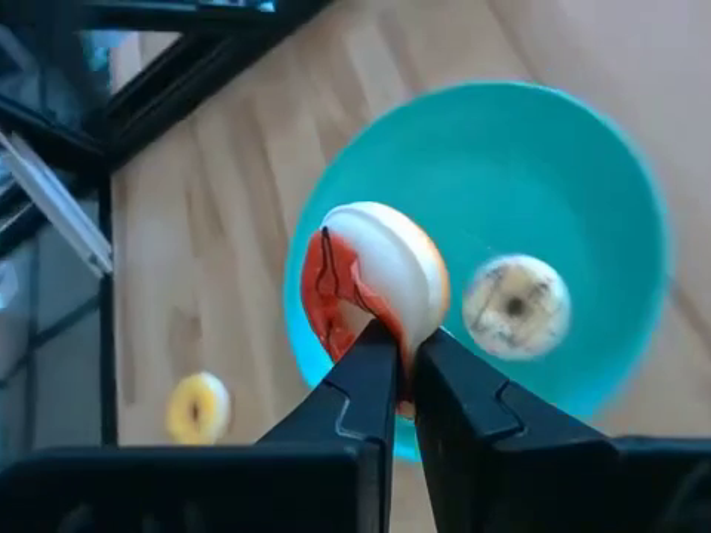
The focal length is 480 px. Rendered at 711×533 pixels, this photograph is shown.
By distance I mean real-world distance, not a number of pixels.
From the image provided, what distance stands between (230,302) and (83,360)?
170mm

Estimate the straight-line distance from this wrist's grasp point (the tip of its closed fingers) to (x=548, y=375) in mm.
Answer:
134

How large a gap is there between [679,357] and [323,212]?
196 millimetres

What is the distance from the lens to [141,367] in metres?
0.374

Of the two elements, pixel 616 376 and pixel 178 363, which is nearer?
pixel 616 376

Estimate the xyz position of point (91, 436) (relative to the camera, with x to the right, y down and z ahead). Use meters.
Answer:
(-0.208, 0.133, 0.381)

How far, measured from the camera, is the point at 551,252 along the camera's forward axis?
23.2 cm

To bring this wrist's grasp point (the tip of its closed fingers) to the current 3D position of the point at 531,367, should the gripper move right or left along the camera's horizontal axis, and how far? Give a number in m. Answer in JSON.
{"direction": "right", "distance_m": 0.068}

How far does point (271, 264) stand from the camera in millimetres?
334

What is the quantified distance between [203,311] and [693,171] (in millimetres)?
310

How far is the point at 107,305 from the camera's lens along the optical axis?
0.421 metres

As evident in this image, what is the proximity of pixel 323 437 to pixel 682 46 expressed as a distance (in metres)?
0.269

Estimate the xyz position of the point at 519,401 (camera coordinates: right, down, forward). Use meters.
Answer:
(0.023, 0.019, 0.068)

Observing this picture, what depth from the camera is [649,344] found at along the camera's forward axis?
20.3 cm

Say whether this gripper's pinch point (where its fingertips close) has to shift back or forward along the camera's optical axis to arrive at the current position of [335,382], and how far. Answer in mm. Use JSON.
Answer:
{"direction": "back", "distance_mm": 34}

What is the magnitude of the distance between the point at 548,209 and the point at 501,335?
70 mm

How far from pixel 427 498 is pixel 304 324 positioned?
0.364 feet

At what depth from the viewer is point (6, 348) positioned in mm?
2110

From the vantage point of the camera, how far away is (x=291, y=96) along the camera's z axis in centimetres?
37.4

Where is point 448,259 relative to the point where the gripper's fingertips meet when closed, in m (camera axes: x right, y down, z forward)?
(0.037, -0.022, 0.152)

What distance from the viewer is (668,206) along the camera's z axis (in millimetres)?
214

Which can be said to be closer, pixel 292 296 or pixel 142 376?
pixel 292 296

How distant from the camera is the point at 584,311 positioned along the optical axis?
0.216m

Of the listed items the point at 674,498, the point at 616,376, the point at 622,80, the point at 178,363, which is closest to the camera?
the point at 674,498

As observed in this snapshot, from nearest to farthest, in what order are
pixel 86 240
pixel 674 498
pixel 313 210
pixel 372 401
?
pixel 674 498 → pixel 372 401 → pixel 313 210 → pixel 86 240

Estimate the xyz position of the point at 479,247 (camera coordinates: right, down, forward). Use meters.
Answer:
(0.065, -0.010, 0.254)

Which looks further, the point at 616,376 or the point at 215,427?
the point at 215,427
